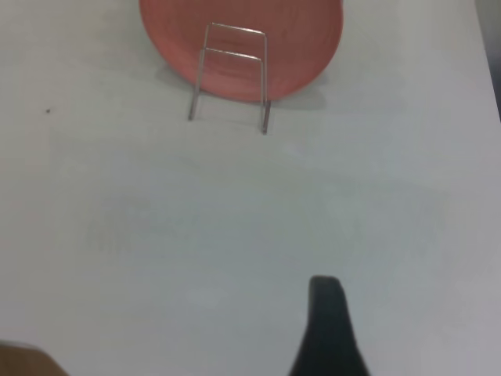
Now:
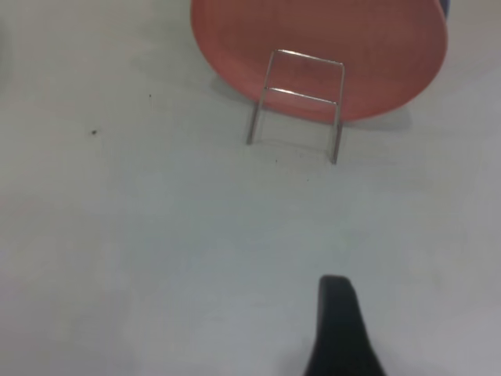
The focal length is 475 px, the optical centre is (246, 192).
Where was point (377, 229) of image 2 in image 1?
[304, 183]
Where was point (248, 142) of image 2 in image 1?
[190, 118]
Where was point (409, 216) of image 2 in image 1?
[330, 172]
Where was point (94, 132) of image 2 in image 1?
[47, 111]
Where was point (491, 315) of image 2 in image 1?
[404, 245]
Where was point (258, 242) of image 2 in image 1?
[200, 196]
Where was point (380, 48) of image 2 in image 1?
[294, 31]
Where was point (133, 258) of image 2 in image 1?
[83, 212]
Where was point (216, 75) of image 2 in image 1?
[160, 68]
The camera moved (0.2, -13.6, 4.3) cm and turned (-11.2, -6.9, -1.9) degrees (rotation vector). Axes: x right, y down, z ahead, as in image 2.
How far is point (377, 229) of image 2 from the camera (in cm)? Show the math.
Same point in image 1: (304, 183)
Lens distortion: small
Corrected for the turn = (304, 183) rotated by (11.2, 6.9, 1.9) degrees = (367, 90)
Parallax in y = 90 - 229 = -139 px
Pixels from centre = 90 - 192 = -102 px
Depth = (focal length * move down - pixels from centre * move ahead) / parallax = (475 * (-13.6) - (-102) * 4.3) / (-139) = (-6460 - (-438.6)) / (-139) = -6021.4 / (-139) = 43.3 cm
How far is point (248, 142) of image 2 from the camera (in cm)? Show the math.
Same point in image 1: (190, 118)
Lens distortion: small
Corrected for the turn = (190, 118) rotated by (11.2, 6.9, 1.9) degrees = (250, 18)
Parallax in y = 18 - 142 = -124 px
Pixels from centre = 18 - 192 = -174 px
Depth = (focal length * move down - pixels from centre * move ahead) / parallax = (475 * (-13.6) - (-174) * 4.3) / (-124) = (-6460 - (-748.2)) / (-124) = -5711.8 / (-124) = 46.1 cm
